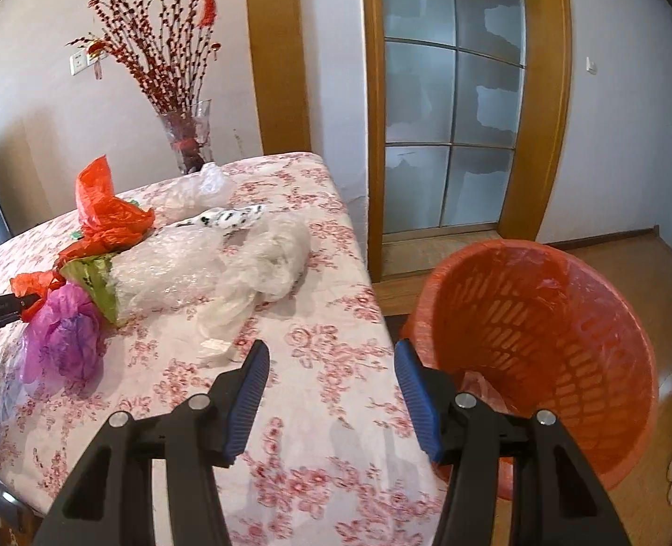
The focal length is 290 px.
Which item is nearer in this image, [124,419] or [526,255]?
[124,419]

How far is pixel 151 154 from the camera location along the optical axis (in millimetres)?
802

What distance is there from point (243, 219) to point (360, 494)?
271mm

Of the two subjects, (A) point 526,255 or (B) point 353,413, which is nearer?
(B) point 353,413

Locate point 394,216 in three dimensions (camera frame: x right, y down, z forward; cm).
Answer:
(31.4, -30.7, 151.5)

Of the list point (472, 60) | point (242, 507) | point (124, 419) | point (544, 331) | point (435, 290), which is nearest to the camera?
point (124, 419)

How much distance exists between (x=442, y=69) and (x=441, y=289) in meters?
1.298

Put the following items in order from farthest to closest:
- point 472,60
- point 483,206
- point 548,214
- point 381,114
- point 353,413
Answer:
point 483,206, point 548,214, point 472,60, point 381,114, point 353,413

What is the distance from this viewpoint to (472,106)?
3.791ft

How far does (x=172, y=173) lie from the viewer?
867mm

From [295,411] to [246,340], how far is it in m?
0.067

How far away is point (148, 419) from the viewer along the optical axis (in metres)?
0.067

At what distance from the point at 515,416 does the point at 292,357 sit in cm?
14.4

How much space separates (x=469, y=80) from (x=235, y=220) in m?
1.397

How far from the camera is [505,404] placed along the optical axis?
1.213ft

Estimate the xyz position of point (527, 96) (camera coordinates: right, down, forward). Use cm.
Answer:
(102.4, -94.6, 106.7)

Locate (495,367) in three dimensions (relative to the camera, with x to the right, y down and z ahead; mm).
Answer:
(256, 150, 391)

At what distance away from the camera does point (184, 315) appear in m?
0.215

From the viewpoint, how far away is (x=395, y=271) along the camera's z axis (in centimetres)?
141.4

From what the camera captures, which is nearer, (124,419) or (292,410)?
(124,419)

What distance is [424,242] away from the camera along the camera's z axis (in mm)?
1590

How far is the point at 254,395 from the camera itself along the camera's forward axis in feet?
0.309

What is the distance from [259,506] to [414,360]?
11.2 centimetres
